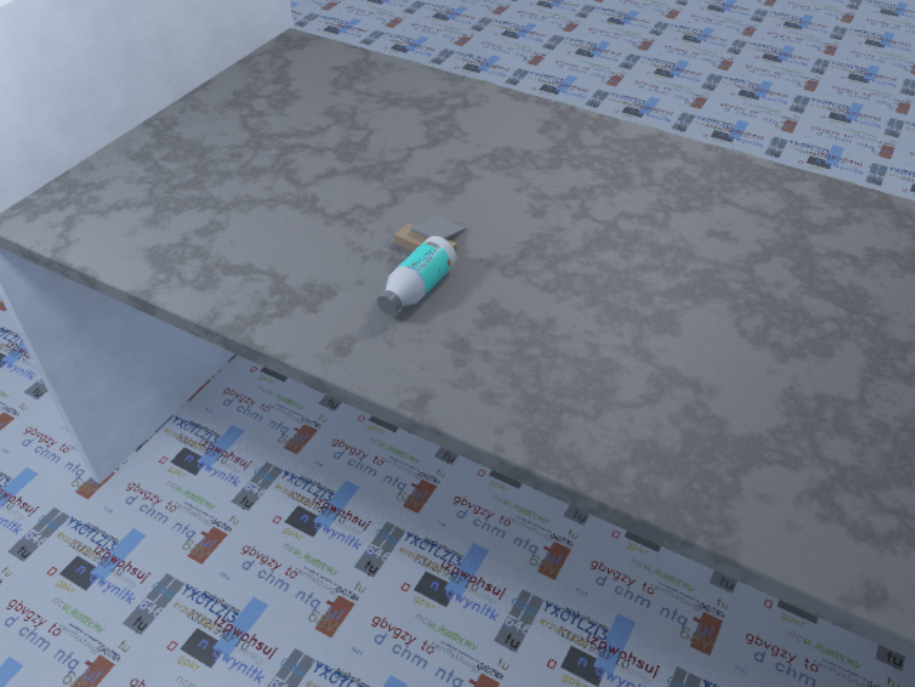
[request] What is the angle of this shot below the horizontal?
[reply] 45°
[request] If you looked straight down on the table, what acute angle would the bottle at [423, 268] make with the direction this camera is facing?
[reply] 32°
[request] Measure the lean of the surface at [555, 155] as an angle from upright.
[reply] 90°
